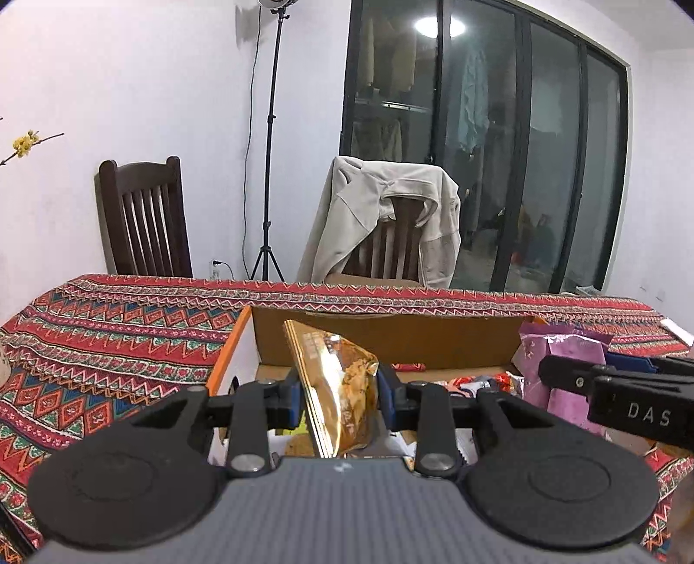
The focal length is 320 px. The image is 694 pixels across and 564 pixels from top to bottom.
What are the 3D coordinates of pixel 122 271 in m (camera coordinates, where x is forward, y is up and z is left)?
(0.626, 0.042, 0.517)

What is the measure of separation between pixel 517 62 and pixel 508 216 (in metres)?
1.08

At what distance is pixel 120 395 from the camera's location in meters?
0.25

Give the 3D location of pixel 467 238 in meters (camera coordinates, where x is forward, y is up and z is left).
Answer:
(2.206, 0.369, -0.888)

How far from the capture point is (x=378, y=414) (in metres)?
0.12

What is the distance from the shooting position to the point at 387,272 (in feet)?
4.11

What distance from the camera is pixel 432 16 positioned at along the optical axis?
1.46 meters

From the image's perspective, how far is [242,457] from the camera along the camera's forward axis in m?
0.06

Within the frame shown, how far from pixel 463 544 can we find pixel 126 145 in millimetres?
899

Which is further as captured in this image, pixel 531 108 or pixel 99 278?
pixel 531 108

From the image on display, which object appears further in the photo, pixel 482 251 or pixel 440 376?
pixel 482 251

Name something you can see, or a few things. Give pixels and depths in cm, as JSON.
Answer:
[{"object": "dark wooden chair", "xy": [145, 221], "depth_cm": 74.8}, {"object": "open cardboard box", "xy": [391, 334], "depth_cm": 32.8}, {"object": "light stand", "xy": [267, 174], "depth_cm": 154.0}, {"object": "red patterned cloth", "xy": [109, 330], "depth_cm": 35.1}, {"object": "beige jacket", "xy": [355, 206], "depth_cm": 112.8}, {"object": "gold snack bag", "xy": [336, 386], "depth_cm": 12.1}]

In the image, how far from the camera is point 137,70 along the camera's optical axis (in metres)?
0.57

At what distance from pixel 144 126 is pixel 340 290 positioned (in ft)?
2.35

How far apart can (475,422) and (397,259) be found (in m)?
1.17

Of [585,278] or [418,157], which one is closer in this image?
[418,157]

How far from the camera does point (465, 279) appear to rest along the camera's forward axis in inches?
88.02

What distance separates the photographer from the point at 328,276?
46.31 inches
